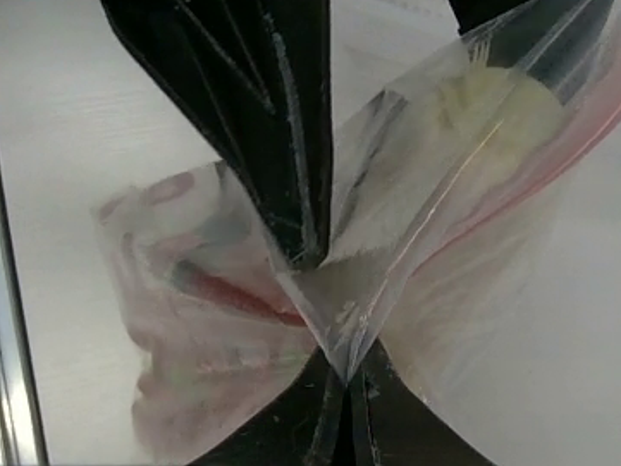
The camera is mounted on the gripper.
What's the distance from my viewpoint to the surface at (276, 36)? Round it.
14 centimetres
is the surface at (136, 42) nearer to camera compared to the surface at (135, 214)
yes
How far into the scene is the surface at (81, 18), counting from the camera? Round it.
49 centimetres
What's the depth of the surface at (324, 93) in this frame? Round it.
14 centimetres
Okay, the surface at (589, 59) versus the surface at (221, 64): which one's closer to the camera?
the surface at (221, 64)
